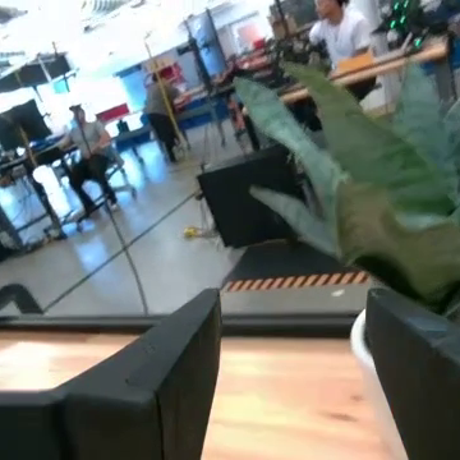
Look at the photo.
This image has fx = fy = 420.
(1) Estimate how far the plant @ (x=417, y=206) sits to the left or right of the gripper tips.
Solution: Right: 2.5 inches
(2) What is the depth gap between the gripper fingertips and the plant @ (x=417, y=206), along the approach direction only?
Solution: 3.6 inches
